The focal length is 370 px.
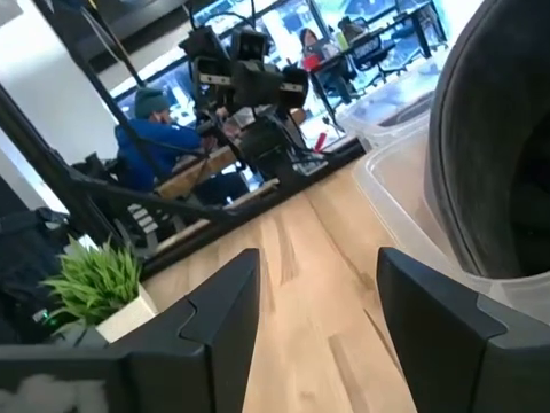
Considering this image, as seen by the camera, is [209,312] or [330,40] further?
[330,40]

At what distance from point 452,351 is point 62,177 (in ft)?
2.42

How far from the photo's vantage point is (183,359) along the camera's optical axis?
5.1 cm

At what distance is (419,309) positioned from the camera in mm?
78

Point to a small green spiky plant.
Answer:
(99, 281)

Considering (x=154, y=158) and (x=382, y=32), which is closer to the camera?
(x=154, y=158)

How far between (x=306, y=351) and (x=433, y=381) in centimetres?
29.5

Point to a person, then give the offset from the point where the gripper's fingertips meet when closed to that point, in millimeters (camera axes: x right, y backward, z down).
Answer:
(160, 138), offset (-619, -1891, -381)

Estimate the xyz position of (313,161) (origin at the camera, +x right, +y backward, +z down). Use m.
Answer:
(0.079, -0.763, -0.093)

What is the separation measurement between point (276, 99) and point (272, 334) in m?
0.36

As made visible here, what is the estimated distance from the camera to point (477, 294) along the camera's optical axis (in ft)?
0.24

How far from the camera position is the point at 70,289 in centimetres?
46.7

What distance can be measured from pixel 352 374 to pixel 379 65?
396.3 centimetres

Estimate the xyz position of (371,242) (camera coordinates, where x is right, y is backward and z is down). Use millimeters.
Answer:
(117, -445, 44)

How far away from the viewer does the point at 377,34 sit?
3710 mm

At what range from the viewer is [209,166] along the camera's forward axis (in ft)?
5.76

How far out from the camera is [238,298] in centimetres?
7.6

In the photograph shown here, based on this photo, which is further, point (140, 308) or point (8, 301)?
point (8, 301)

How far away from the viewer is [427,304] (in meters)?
0.07
